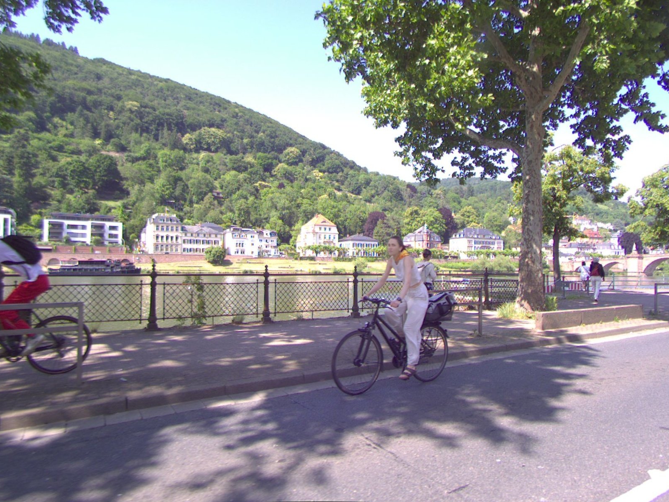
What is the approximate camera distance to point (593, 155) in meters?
19.9

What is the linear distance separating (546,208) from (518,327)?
1420 centimetres

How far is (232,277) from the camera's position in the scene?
9250 mm

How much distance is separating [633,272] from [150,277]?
29.1 metres

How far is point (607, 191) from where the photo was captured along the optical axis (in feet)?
68.0

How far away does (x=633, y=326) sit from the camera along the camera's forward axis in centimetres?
913

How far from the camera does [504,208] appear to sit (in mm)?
23019

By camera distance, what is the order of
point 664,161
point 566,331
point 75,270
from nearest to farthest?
point 75,270 → point 566,331 → point 664,161

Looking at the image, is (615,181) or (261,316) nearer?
(261,316)

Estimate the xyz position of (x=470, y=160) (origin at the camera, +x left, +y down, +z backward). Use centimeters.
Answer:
(-543, -351, -1677)

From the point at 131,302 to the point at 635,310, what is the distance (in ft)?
40.7

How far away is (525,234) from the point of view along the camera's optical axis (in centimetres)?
1128

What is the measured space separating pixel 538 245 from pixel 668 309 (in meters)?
4.22

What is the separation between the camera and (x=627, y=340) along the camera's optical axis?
7708 mm

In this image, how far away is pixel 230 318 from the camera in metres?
8.77

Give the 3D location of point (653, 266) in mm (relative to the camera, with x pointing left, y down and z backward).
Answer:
(-20776, 963, -27603)

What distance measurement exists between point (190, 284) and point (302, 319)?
9.28 ft

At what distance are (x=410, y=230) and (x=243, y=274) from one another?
5.35 meters

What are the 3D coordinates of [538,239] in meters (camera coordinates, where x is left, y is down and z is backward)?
(-5.54, -0.31, -11.40)

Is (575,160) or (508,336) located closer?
(508,336)

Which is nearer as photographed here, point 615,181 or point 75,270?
point 75,270

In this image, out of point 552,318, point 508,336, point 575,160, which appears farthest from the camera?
point 575,160

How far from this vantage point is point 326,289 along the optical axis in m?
10.6
